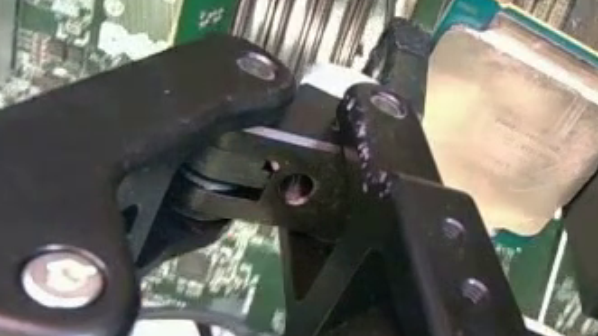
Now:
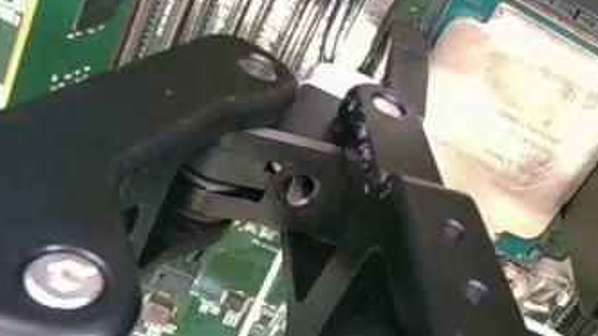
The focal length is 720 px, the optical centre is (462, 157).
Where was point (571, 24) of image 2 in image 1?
out of view
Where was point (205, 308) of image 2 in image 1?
hidden
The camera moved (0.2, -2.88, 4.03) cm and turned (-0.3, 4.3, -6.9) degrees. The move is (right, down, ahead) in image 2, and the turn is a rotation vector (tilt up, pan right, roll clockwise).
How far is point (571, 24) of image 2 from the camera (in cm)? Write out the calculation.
In image 1: out of view, so can't triangulate
Depth ≈ 14.2 cm
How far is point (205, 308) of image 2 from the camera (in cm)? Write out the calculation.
In image 1: hidden, so can't triangulate
Depth ≈ 18.5 cm
